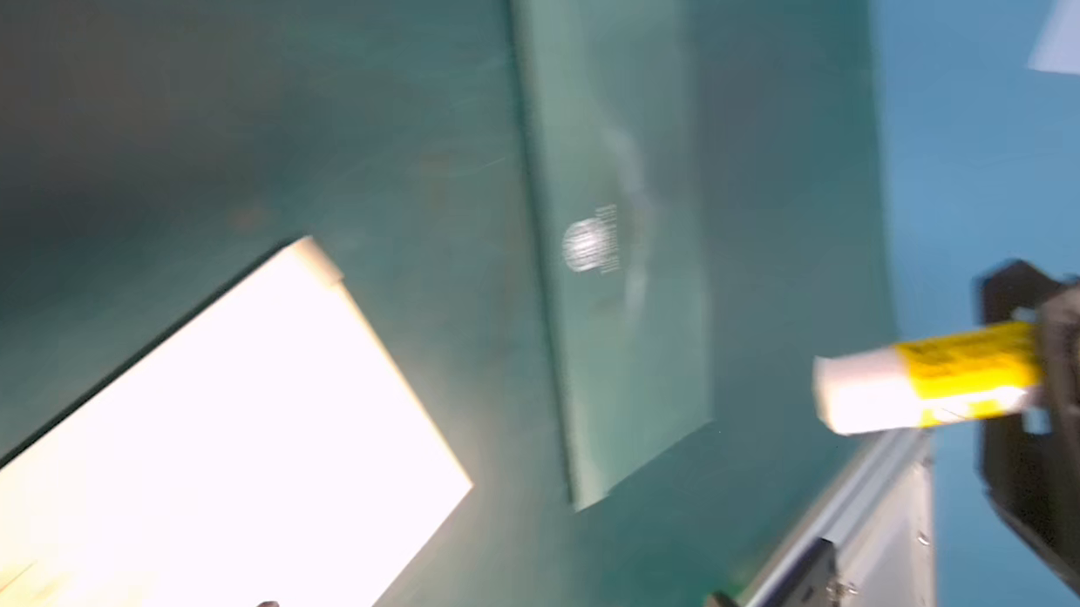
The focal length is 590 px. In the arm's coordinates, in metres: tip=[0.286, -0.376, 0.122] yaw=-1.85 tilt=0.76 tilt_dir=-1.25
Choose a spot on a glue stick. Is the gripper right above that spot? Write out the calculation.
Glue stick: at (954, 376)
Going straight down, the gripper lands at: (280, 419)
Offset right in the picture: about 0.163 m
Offset up in the picture: about 0.010 m
Picture right, in the arm's axes = (cos(yaw), sin(yaw)) = (cos(-1.85), sin(-1.85)) = (-0.276, -0.961)
Picture up, in the arm's axes = (-sin(yaw), cos(yaw)) = (0.961, -0.276)
Move = offset right * picture right + offset up * picture up = 0.163 * (-0.276, -0.961) + 0.010 * (0.961, -0.276) = (-0.035, -0.159) m
Goal = tip + move = (0.286, -0.376) + (-0.035, -0.159) = (0.251, -0.535) m
Distance to move = sqrt((-0.035)^2 + (-0.159)^2) = 0.163 m
Lined up (within 0.02 m)? 0.163 >= 0.02, so no
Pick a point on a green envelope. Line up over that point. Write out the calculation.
Green envelope: at (601, 17)
Going straight down, the gripper lands at: (280, 419)
Offset right in the picture: about 0.138 m
Offset up in the picture: about 0.137 m
Picture right, in the arm's axes = (cos(yaw), sin(yaw)) = (cos(-1.85), sin(-1.85)) = (-0.276, -0.961)
Picture up, in the arm's axes = (-sin(yaw), cos(yaw)) = (0.961, -0.276)
Move = offset right * picture right + offset up * picture up = 0.138 * (-0.276, -0.961) + 0.137 * (0.961, -0.276) = (0.094, -0.170) m
Goal = tip + move = (0.286, -0.376) + (0.094, -0.170) = (0.380, -0.546) m
Distance to move = sqrt(0.094^2 + (-0.170)^2) = 0.194 m
Lined up to begin with (within 0.02 m)? 0.194 >= 0.02, so no
